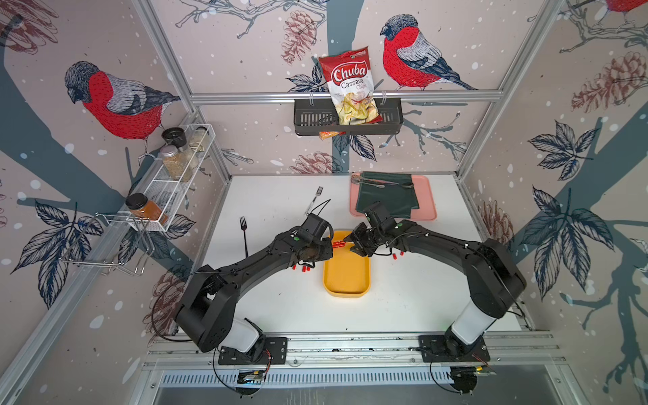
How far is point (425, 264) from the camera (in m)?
0.93
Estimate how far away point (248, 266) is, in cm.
49.9
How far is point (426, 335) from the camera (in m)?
0.77
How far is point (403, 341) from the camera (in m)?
0.78
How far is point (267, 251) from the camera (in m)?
0.55
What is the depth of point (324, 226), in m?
0.70
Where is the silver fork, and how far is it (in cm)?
(319, 192), 115.8 cm
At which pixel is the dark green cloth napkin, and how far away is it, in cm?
(376, 191), 116.8 cm
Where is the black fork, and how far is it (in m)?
(242, 220), 1.051 m
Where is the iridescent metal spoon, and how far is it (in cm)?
(357, 179), 120.5 cm
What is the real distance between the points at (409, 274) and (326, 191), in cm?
50.9
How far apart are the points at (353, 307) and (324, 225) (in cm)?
33.5
